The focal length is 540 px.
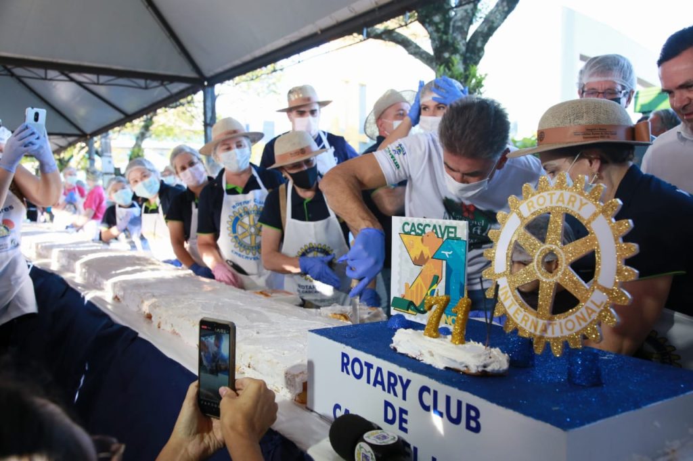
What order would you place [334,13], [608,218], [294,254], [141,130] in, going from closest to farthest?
[608,218], [294,254], [334,13], [141,130]

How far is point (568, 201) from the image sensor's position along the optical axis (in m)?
0.97

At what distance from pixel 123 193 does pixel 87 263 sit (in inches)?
112

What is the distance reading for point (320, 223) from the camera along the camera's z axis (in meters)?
2.91

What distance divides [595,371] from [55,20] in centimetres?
796

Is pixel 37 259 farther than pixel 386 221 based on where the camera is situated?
Yes

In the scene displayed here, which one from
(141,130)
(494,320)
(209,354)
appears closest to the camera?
(209,354)

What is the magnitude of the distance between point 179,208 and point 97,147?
1423 cm

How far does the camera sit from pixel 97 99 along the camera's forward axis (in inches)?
462

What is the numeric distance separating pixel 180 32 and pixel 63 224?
15.0 feet

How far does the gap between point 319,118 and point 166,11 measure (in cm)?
406

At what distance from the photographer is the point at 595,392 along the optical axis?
88 centimetres

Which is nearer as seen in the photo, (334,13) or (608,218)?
(608,218)

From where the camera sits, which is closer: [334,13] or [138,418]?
[138,418]

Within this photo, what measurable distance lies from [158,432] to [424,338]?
98cm

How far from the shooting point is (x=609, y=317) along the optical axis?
0.92m

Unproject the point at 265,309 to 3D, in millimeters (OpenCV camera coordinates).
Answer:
(-298, 293, 2002)

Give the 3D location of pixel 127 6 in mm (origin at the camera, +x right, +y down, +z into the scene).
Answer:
(-2825, -2895, 7004)

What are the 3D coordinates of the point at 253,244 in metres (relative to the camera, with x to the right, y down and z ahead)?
(-0.60, 0.09, 3.48)

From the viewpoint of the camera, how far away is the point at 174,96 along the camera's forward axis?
358 inches

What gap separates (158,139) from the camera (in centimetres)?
2162

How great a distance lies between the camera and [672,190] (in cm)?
125

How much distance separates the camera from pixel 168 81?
7.93 metres
